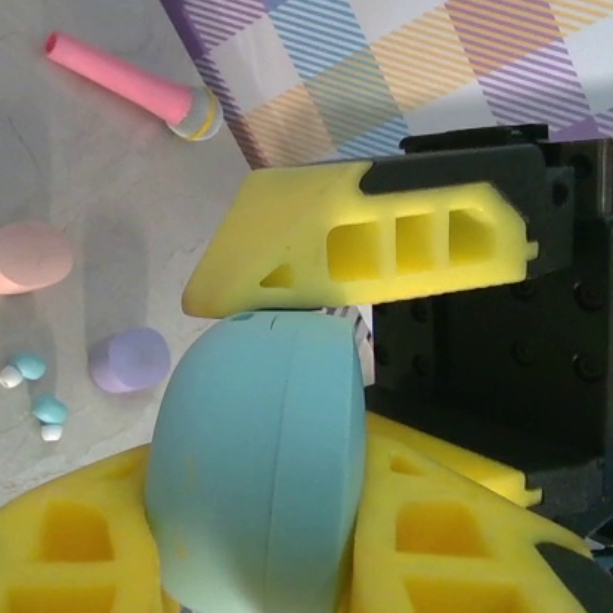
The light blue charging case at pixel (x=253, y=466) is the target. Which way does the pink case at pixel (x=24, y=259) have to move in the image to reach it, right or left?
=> right
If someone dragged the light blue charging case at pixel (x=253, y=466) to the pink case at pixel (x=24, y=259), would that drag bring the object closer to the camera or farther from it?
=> farther
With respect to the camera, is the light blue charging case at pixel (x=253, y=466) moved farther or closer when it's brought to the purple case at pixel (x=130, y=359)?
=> farther
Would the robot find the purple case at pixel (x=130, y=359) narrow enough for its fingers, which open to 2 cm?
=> no
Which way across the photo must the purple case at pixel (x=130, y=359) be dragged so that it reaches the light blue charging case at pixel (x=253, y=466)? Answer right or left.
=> right
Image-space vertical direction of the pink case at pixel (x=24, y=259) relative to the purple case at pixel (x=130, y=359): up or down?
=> up
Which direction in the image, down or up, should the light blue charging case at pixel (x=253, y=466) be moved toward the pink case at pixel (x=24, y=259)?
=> up
